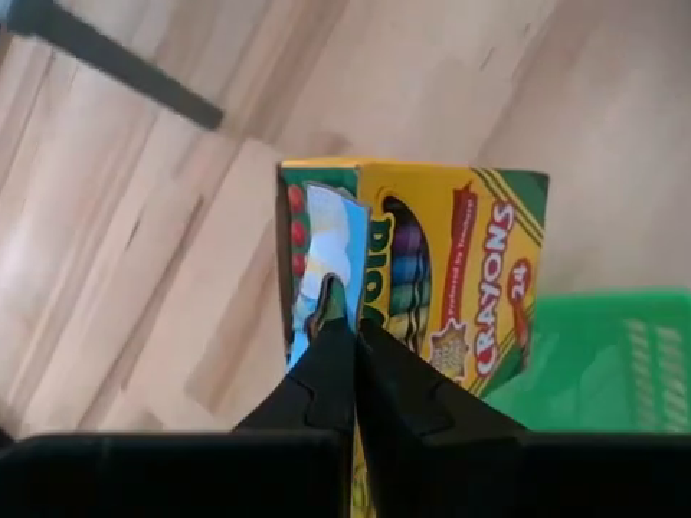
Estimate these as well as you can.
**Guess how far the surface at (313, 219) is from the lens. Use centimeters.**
11.2 cm

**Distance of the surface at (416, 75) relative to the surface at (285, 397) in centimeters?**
25.1 cm

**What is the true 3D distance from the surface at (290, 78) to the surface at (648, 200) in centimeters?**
21.4 cm

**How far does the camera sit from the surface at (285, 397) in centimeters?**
6.8 cm

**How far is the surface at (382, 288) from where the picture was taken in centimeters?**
11.1 cm

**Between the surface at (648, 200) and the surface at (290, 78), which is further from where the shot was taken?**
The surface at (290, 78)

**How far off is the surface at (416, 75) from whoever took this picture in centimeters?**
27.7 cm

